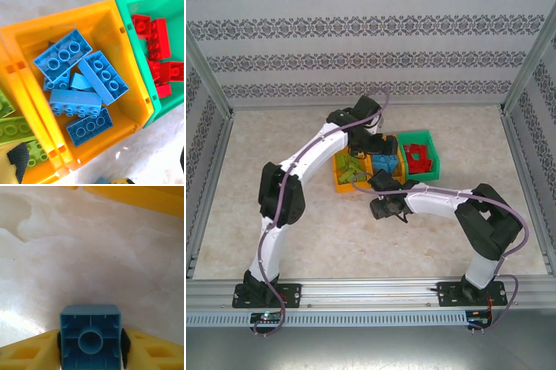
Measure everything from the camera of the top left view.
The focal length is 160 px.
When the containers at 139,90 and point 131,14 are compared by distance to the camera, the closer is the containers at 139,90.
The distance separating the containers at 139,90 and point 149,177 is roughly 0.204 m.
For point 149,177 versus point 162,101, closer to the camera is point 162,101.
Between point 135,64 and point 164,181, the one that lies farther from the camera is point 164,181.
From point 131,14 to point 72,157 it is 0.206 m.
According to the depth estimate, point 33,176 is 0.191 m from the camera.
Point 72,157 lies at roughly 0.161 m from the camera.
